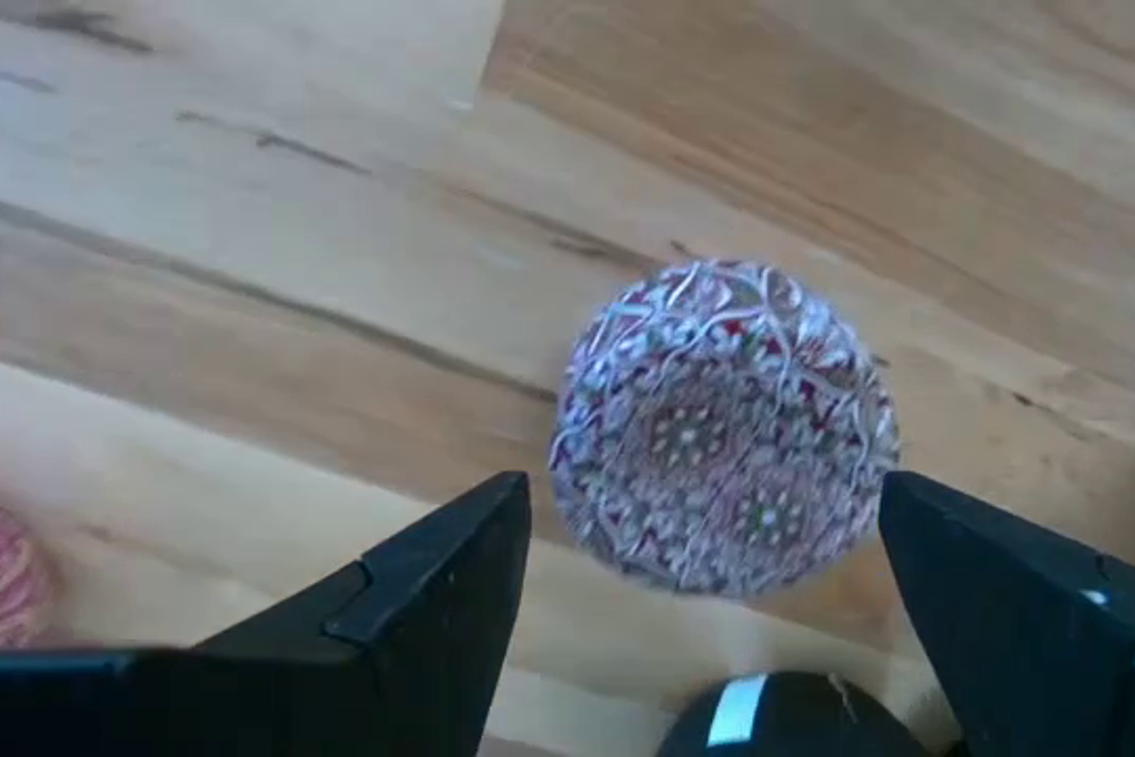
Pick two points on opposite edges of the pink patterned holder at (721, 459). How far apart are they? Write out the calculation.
Real size: about 5.8 cm
Edge pixels: (561, 397), (897, 464)
Apparent size = sqrt((897 - 561)^2 + (464 - 397)^2) = 343 px
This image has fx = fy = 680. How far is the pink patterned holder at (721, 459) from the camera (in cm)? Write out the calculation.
Distance from the camera = focal length * real size / apparent size = 680 * 5.8 / 343 = 11.5 cm
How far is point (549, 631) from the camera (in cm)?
19.2
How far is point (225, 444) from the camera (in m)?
0.16
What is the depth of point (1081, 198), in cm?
13.2
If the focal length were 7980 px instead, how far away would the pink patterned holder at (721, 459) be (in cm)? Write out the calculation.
Distance from the camera = focal length * real size / apparent size = 7980 * 5.8 / 343 = 134.9 cm
